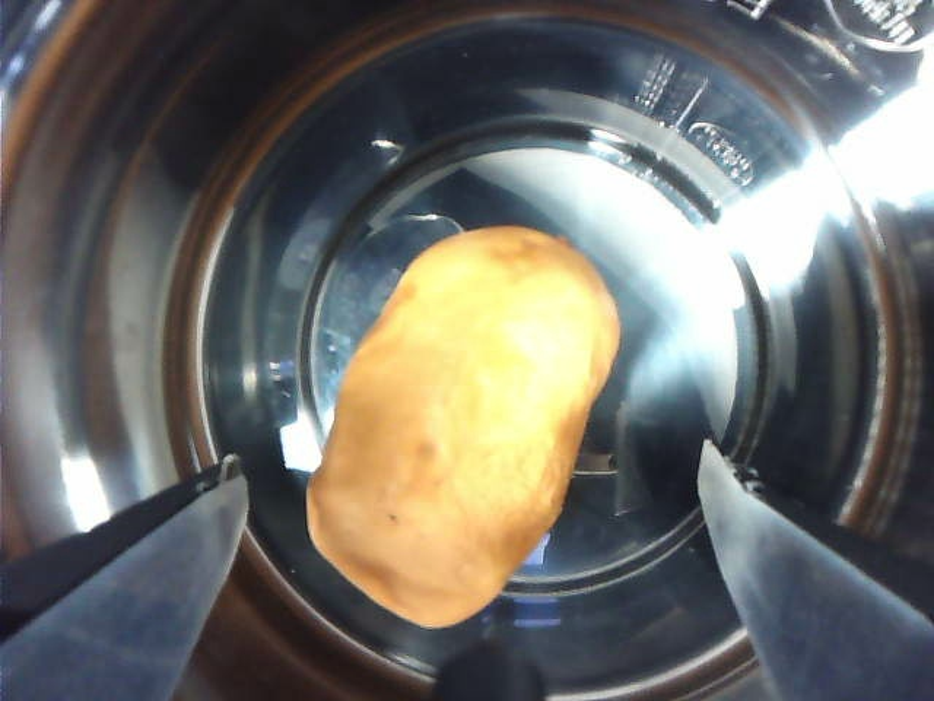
Describe the steamer's position with the gripper's fingertips as the reference point: three values x, y, z in cm, camera axes x forward, y left, z up.
Answer:
[2.9, 8.5, 4.0]
If the gripper had to move its fingertip point to the orange-brown potato, what x, y, z displacement in cm along the camera axes (x forward, y left, z up) would that be?
Answer:
[-0.9, 0.2, 1.2]
